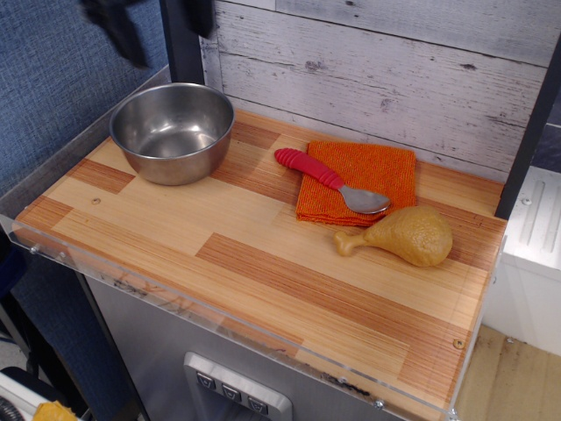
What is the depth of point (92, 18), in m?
0.330
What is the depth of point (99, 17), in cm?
33.3
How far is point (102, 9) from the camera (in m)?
0.329
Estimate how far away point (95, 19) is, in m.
0.332
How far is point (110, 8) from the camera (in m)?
0.324
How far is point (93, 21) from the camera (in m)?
0.332
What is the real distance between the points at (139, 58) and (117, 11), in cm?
3.5
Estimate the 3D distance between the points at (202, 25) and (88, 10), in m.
0.090
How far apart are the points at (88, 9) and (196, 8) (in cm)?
8.5
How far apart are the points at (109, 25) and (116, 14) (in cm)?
1.1
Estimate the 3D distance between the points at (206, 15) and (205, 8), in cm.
0.6
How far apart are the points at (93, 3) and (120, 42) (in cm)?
2.7
